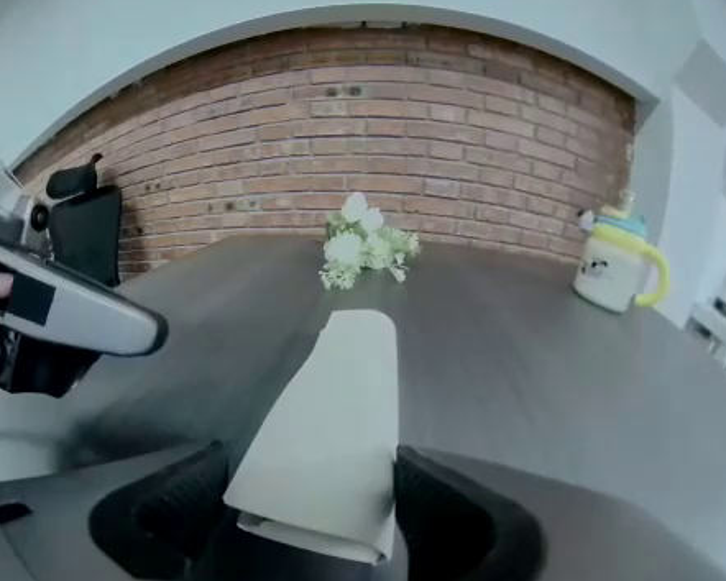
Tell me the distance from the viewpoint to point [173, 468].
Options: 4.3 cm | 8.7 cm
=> 4.3 cm
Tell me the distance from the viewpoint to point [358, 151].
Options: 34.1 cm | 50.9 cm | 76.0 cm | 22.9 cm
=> 76.0 cm
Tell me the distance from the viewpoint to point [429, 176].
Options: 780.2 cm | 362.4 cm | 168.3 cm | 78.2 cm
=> 78.2 cm
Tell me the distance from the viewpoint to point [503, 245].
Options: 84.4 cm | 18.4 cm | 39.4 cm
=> 84.4 cm
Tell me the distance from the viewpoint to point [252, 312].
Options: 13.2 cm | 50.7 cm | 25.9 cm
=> 25.9 cm
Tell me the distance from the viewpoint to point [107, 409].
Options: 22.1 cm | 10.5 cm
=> 10.5 cm
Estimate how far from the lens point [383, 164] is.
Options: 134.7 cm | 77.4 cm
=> 77.4 cm
